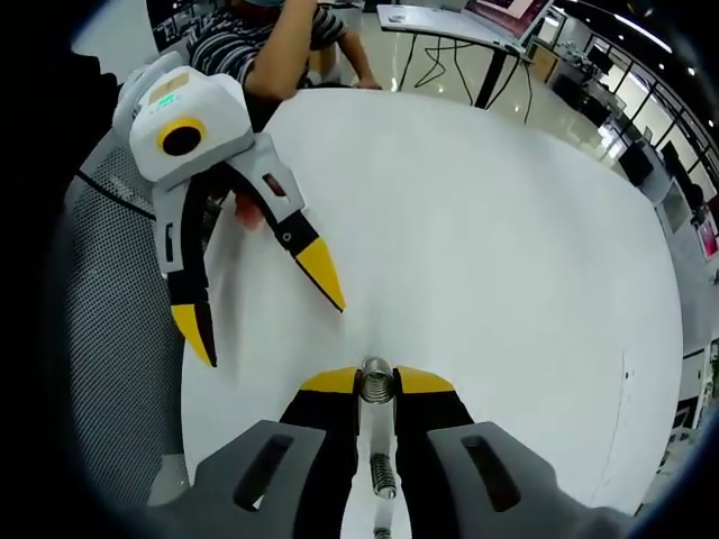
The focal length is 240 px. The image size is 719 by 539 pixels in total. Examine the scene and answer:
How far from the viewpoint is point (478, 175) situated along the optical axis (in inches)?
10.70

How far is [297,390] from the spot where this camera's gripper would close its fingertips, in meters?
0.09

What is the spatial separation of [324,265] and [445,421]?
11.8 cm

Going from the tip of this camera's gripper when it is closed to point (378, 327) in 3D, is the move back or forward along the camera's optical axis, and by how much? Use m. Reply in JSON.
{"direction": "forward", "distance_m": 0.070}

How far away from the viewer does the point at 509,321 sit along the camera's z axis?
20.0 centimetres

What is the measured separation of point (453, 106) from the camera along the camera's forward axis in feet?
1.13

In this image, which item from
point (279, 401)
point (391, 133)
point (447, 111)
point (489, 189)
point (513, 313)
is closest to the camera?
point (279, 401)

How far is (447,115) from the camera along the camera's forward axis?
1.075 ft

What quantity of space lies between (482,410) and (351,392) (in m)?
0.16

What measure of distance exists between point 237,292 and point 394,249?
0.16 m

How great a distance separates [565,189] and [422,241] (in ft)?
1.00

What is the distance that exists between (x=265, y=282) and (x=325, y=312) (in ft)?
0.21

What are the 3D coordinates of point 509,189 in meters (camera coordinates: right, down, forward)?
(0.190, -0.104, 0.268)

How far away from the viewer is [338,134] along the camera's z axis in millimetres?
290

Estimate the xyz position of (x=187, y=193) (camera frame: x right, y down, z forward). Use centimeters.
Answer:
(-12.1, -4.9, 12.0)

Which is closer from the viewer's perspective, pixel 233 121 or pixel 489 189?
pixel 233 121

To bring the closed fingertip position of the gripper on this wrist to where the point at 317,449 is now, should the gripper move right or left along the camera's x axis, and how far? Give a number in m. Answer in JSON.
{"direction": "left", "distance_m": 0.017}

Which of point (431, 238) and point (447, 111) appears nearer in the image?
point (431, 238)

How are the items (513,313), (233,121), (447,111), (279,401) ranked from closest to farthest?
(233,121) < (279,401) < (513,313) < (447,111)

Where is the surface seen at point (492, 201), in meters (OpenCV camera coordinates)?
(0.153, -0.080, 0.256)

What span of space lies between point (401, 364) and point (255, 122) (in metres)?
0.43

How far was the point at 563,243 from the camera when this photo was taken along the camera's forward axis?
24.1 centimetres

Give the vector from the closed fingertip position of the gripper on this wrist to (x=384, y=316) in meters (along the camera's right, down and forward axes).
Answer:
(0.010, -0.020, 0.074)

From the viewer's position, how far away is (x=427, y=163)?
0.27m

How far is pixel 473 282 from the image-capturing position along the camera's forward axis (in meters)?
0.21

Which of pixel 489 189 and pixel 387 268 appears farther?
pixel 489 189

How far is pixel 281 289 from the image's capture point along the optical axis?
20.5 centimetres
